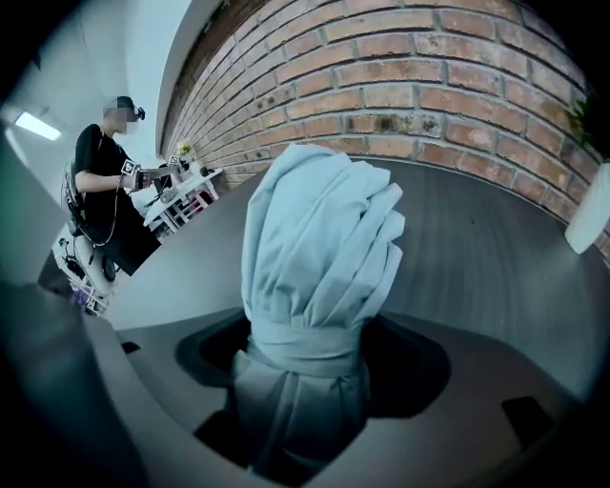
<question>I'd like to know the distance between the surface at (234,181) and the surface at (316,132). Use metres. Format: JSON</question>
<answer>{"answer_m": 0.718}</answer>
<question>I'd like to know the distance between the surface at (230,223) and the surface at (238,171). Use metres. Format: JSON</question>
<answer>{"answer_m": 0.666}</answer>
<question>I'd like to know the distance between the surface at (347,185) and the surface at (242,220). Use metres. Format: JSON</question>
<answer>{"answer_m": 0.237}</answer>
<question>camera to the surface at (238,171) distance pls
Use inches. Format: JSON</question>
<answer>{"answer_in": 29.9}</answer>
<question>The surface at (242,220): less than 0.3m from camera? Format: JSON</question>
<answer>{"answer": true}</answer>
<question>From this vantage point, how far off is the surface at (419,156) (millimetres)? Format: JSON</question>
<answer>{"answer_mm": 257}</answer>
